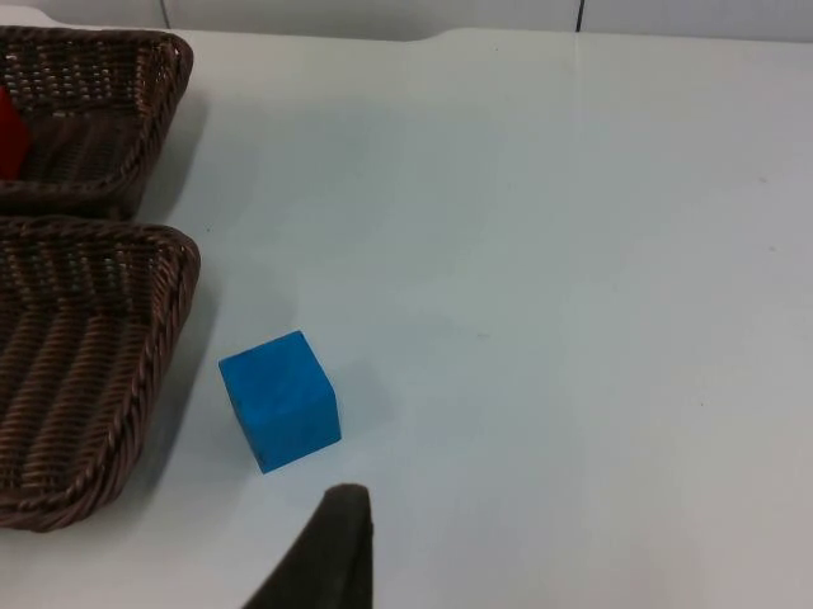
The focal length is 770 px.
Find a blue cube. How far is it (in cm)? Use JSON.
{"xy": [277, 386], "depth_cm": 41.2}
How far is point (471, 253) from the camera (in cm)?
54.4
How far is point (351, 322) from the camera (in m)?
0.505
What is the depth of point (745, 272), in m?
0.529
